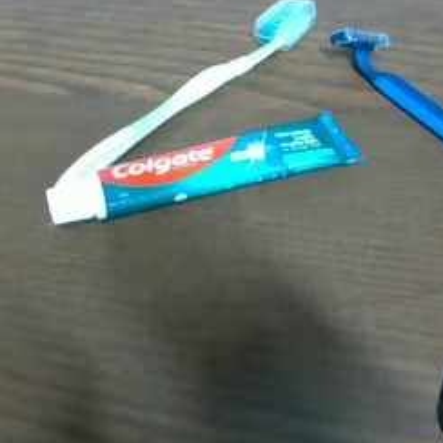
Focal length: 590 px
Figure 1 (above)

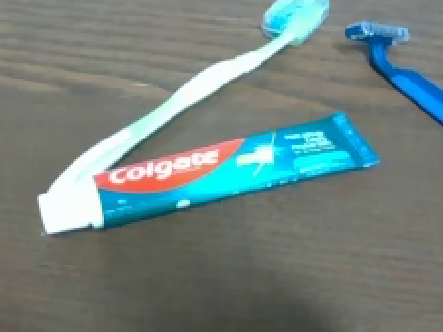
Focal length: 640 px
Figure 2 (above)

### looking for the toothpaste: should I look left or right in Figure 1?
right

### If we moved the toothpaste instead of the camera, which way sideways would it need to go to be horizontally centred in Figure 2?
right

